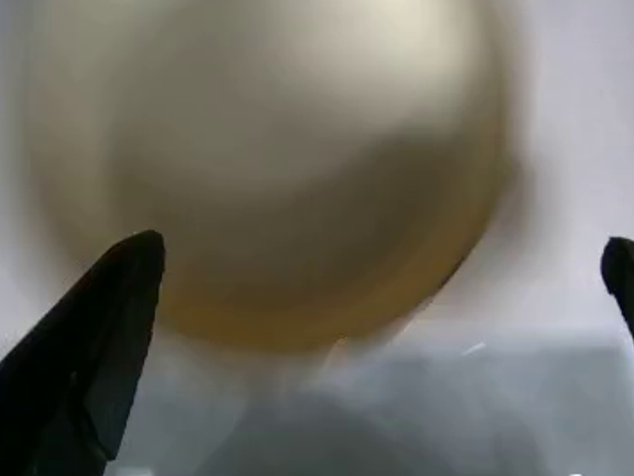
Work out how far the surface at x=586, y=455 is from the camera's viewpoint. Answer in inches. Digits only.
21.7
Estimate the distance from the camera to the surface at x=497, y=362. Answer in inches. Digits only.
22.4
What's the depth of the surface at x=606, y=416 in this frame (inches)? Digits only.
21.6
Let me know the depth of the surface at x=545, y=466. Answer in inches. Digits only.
22.0
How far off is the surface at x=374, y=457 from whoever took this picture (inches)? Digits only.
23.2
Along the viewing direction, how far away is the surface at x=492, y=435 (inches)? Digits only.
22.4
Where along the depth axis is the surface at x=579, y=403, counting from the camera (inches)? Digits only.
21.8
